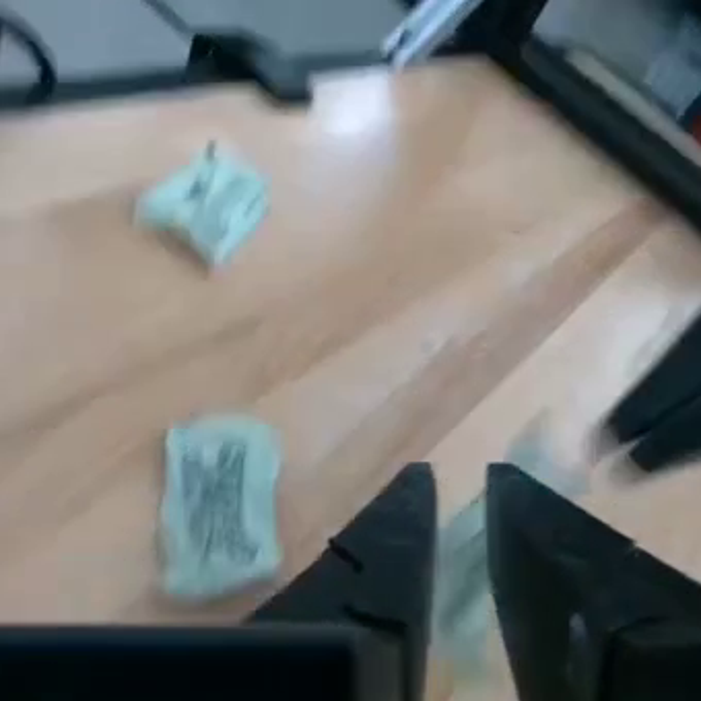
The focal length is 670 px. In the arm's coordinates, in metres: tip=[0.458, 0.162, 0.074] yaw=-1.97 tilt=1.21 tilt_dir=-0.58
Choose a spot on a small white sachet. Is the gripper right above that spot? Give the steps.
Small white sachet: pixel (219, 452)
Going straight down, the gripper lands at: (302, 663)
Error right in the image ≈ -0.031 m
Error up in the image ≈ 0.047 m
Image right, in the arm's axes = (cos(yaw), sin(yaw)) = (cos(-1.97), sin(-1.97)) = (-0.389, -0.921)
Image up, in the arm's axes = (-sin(yaw), cos(yaw)) = (0.921, -0.389)
Move = error right · image right + error up · image up = -0.031 · (-0.389, -0.921) + 0.047 · (0.921, -0.389) = (0.055, 0.010) m
Goal = tip + move = (0.458, 0.162) + (0.055, 0.010) = (0.513, 0.172) m
Distance to move = √(0.055² + 0.010²) = 0.056 m
Lined up (within 0.02 m)? 0.056 ≥ 0.02, so no
